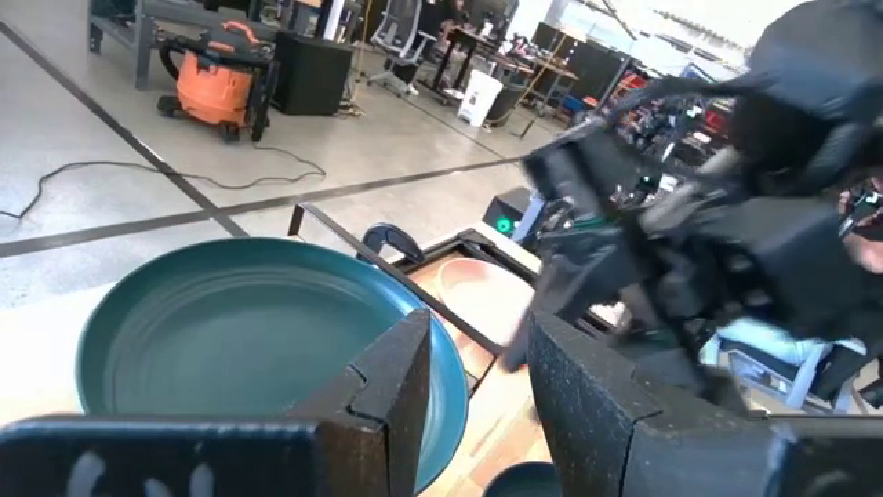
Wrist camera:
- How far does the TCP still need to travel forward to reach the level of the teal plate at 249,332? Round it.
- around 14 cm
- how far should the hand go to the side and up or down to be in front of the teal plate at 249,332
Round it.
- left by 13 cm / down by 8 cm
